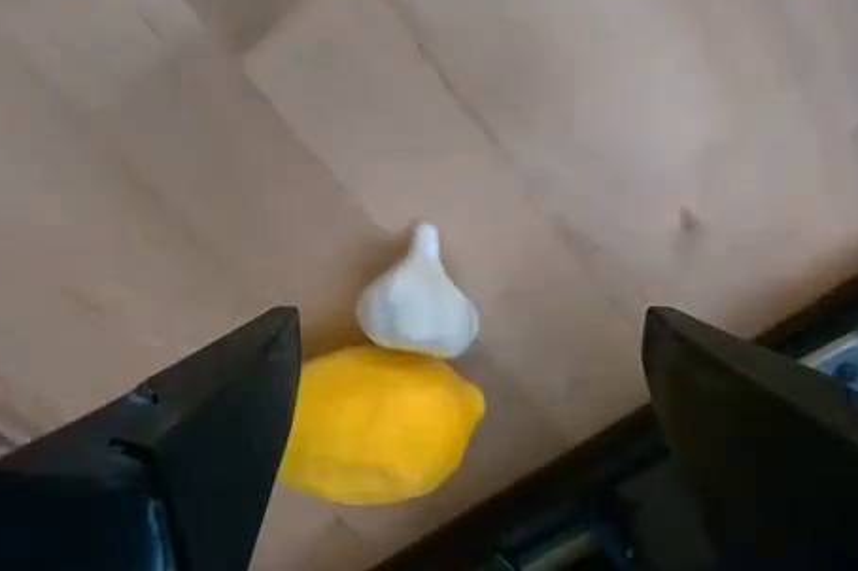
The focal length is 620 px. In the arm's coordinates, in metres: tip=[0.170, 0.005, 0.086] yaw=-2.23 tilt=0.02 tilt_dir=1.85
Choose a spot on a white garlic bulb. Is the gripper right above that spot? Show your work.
White garlic bulb: at (422, 309)
Where the gripper would land: (460, 184)
Offset right in the image: about -0.011 m
Offset up in the image: about -0.030 m
Image right, in the arm's axes = (cos(yaw), sin(yaw)) = (cos(-2.23), sin(-2.23)) = (-0.612, -0.790)
Image up, in the arm's axes = (-sin(yaw), cos(yaw)) = (0.790, -0.612)
Move = offset right * image right + offset up * image up = -0.011 * (-0.612, -0.790) + (-0.030) * (0.790, -0.612) = (-0.017, 0.027) m
New position = tip + move = (0.170, 0.005) + (-0.017, 0.027) = (0.153, 0.032) m
Distance to move = sqrt((-0.017)^2 + 0.027^2) = 0.032 m
Lined up (within 0.02 m)? 0.032 >= 0.02, so no
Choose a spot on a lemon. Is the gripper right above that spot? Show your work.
Lemon: at (380, 420)
Where the gripper would land: (460, 184)
Offset right in the image: about -0.023 m
Offset up in the image: about -0.058 m
Image right, in the arm's axes = (cos(yaw), sin(yaw)) = (cos(-2.23), sin(-2.23)) = (-0.612, -0.790)
Image up, in the arm's axes = (-sin(yaw), cos(yaw)) = (0.790, -0.612)
Move = offset right * image right + offset up * image up = -0.023 * (-0.612, -0.790) + (-0.058) * (0.790, -0.612) = (-0.032, 0.054) m
New position = tip + move = (0.170, 0.005) + (-0.032, 0.054) = (0.138, 0.059) m
Distance to move = sqrt((-0.032)^2 + 0.054^2) = 0.063 m
Lined up (within 0.02 m)? 0.063 >= 0.02, so no
